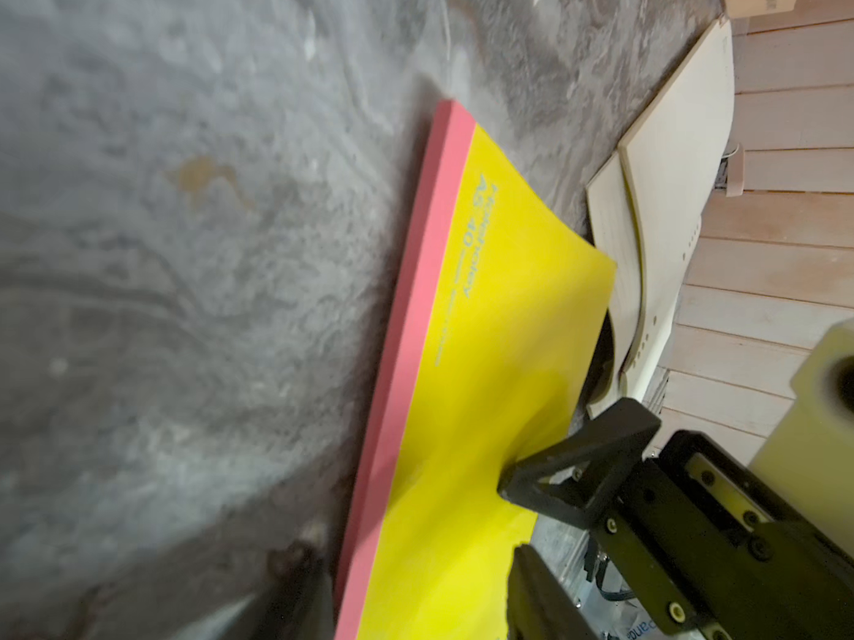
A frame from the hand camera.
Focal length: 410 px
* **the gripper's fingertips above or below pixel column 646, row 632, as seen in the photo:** Above
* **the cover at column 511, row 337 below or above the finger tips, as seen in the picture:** Above
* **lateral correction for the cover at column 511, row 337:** Right
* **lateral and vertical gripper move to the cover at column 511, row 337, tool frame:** 31 millimetres to the right and 23 millimetres up
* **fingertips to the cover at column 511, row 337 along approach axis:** 62 millimetres
